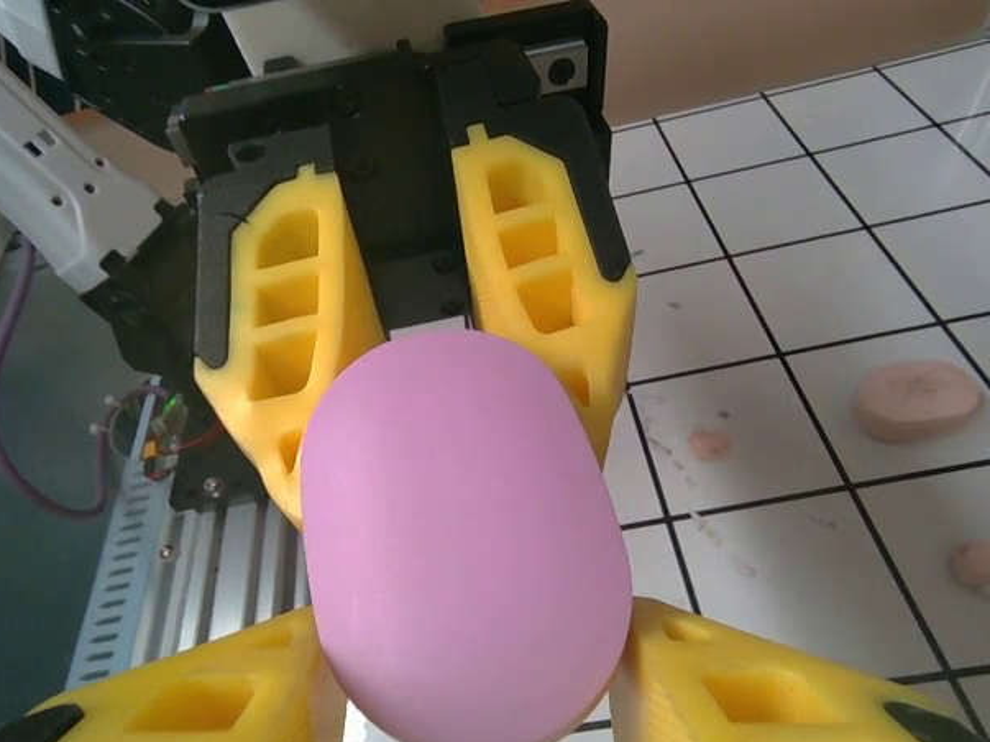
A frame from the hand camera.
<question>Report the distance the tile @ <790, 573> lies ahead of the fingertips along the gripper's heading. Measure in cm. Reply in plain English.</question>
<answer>Projected onto the approach axis, the distance from the fingertips to the tile @ <790, 573> comes to 19.2 centimeters.</answer>
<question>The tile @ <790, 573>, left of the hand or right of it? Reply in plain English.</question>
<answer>Horizontally, the tile @ <790, 573> is offset from the gripper to the right.</answer>
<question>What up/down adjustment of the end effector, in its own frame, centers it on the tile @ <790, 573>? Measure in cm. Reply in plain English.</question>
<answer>The gripper's vertical error to the tile @ <790, 573>, expressed in its own frame, is 15.7 centimeters down.</answer>
